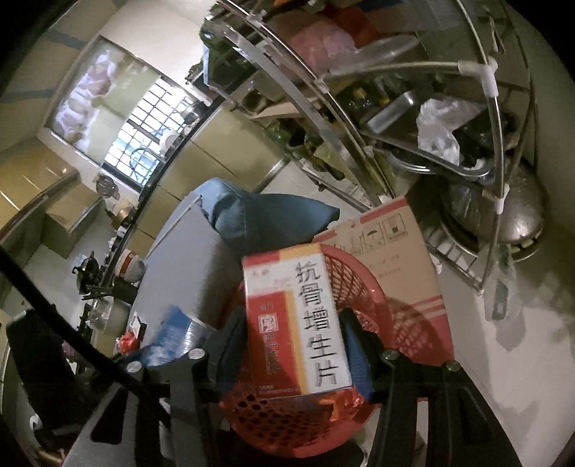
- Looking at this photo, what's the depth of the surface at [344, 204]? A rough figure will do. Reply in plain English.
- The surface at [344, 204] sits about 1025 mm away.
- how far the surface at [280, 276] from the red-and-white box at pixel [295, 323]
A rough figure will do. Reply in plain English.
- Around 28 mm.
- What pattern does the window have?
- a grid of panes
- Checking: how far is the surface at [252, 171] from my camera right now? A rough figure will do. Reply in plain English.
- That's 1632 mm.
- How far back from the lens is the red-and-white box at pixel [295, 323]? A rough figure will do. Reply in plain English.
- Looks like 102 mm.
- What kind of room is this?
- kitchen
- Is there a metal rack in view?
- Yes, a metal rack holding pans and other items is in view.
